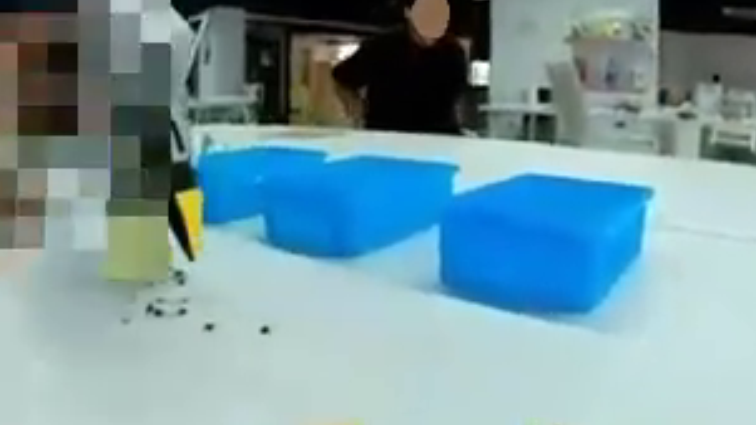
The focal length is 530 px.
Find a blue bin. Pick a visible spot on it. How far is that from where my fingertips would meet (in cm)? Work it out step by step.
Where the fingertips would meet: pixel (488, 400), depth ≈ 12.8 cm
Blue bin: pixel (360, 204), depth ≈ 40.5 cm
Ahead = object depth - fingertip depth = 40.5 - 12.8 = 27.7 cm
Right of the fingertips ≈ -7.6 cm
Down from the fingertips ≈ -4.0 cm
Straight-line distance = √(ahead² + right² + down²) = √(27.7² + (-7.6)² + (-4.0)²) = 29.0 cm
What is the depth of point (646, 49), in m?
3.801
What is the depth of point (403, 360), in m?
0.253
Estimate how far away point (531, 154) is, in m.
1.020
